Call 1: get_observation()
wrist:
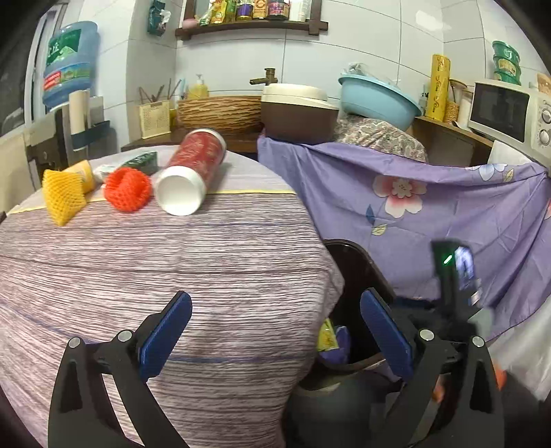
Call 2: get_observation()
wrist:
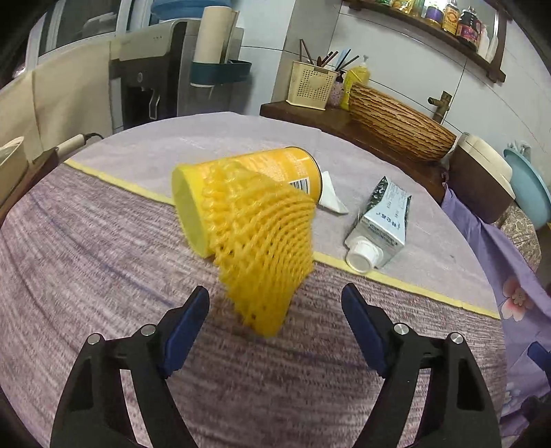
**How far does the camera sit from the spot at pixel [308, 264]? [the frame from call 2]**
16.6 centimetres.

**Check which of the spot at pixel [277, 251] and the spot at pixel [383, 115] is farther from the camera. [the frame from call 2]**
The spot at pixel [383, 115].

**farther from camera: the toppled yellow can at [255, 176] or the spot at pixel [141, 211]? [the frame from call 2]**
The spot at pixel [141, 211].

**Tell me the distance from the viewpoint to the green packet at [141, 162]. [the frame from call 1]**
32.6 centimetres.

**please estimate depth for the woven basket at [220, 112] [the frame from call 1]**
59.9 centimetres.

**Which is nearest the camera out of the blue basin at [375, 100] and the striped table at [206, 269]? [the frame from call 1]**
The striped table.

